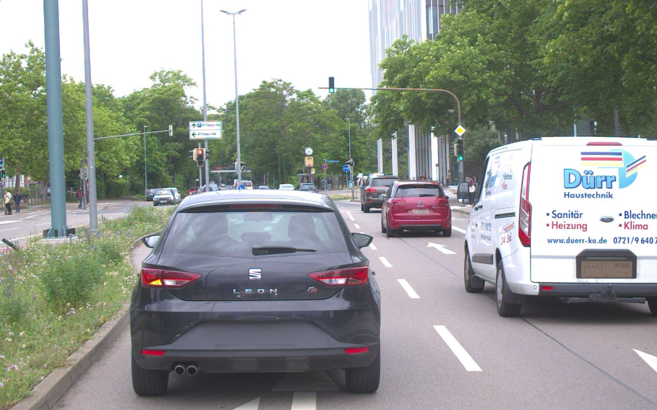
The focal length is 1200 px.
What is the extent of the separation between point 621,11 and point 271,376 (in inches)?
1353

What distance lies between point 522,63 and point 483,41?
2850 mm

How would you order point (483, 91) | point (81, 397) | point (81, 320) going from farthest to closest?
point (483, 91), point (81, 320), point (81, 397)

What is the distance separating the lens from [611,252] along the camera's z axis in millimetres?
11979

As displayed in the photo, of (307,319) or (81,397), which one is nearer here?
(307,319)

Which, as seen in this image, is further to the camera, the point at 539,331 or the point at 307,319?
the point at 539,331

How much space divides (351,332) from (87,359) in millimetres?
3173

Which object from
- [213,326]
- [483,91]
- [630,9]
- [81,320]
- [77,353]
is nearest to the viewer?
[213,326]

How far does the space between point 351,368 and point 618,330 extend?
19.1ft

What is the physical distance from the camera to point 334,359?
7.39 metres

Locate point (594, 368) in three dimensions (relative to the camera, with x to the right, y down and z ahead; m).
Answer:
(2.19, 1.33, 9.85)

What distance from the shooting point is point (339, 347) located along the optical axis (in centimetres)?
731

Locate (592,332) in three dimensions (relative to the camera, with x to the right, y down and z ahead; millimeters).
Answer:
(2690, 1291, 12224)

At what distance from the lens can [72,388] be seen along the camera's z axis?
854cm

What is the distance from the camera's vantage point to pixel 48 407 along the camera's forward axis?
771cm

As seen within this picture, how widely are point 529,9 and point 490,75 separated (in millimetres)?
3975

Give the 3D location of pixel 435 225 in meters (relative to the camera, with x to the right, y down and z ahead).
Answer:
(2.89, 0.56, 32.40)

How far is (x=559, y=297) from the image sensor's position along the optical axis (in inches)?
474

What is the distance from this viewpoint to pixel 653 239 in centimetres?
1196

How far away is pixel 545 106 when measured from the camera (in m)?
70.7

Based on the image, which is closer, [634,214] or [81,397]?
[81,397]

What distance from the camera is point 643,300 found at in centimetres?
1193

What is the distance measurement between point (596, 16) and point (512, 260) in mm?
29365
